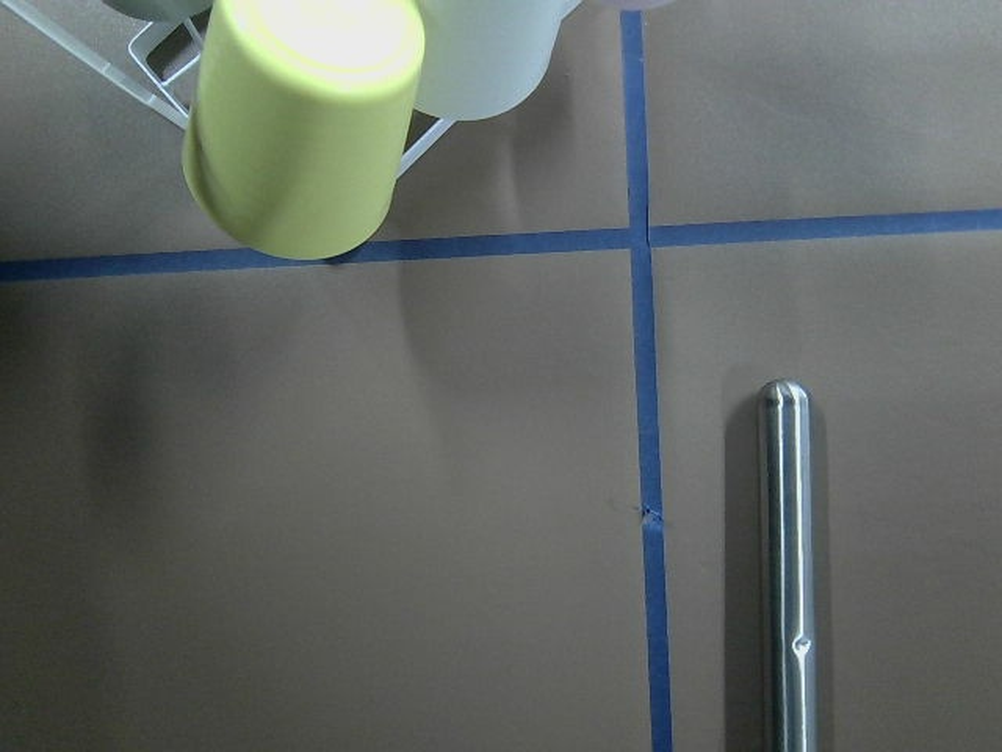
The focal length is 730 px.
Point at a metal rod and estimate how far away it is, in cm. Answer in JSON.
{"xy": [785, 403], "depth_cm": 33.0}
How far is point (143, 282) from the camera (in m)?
0.354
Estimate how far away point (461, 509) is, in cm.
35.1
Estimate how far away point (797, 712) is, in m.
0.330
